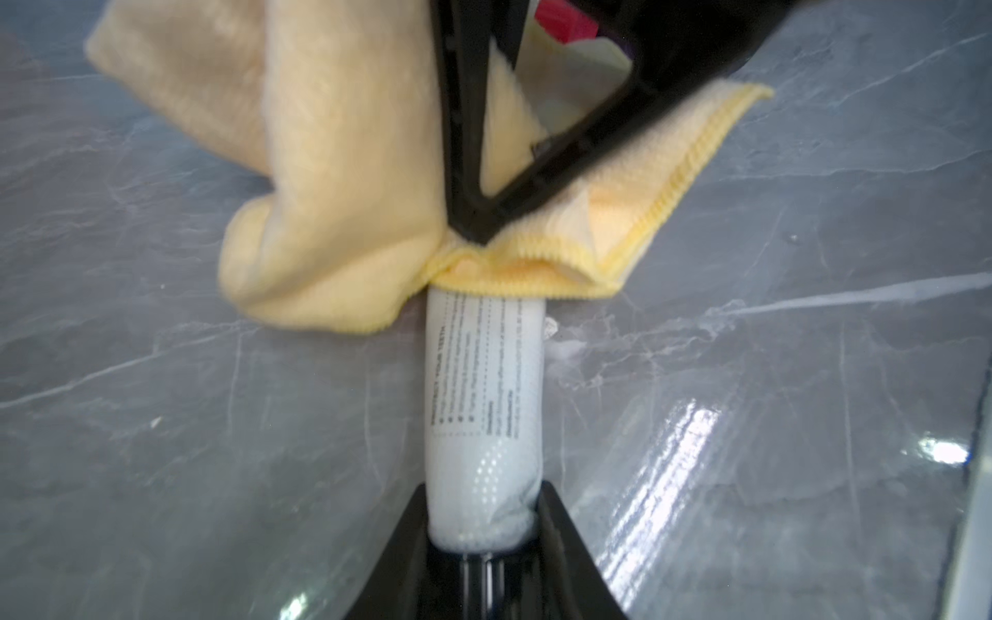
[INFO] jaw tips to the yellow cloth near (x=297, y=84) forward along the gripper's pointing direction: 14 millimeters
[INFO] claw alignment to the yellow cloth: Left by 35 millimeters / up by 93 millimeters
